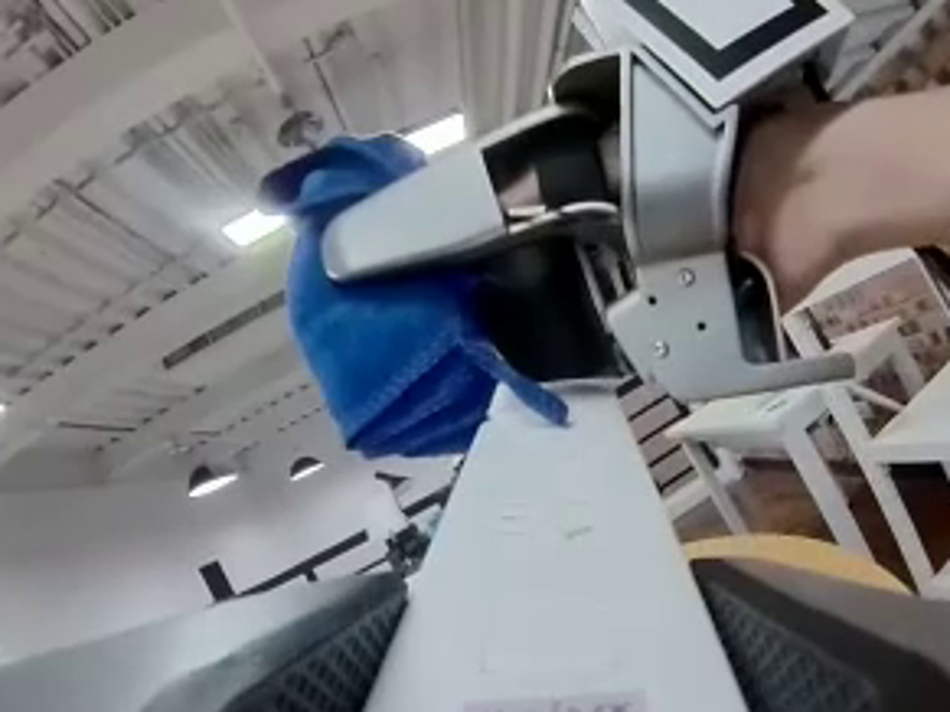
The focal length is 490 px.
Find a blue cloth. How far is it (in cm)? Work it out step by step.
Location: (406, 367)
Endpoints: (307, 356), (466, 272)
Size in the image = √((466 − 307)² + (356 − 272)²) = 180 px
True size ≈ 6.6 cm
Depth = focal length × true size ÷ size in the image = 490 × 6.6 ÷ 180 = 18.0 cm
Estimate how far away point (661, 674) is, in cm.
7.1
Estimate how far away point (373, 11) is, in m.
1.896
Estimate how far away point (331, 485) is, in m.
4.228
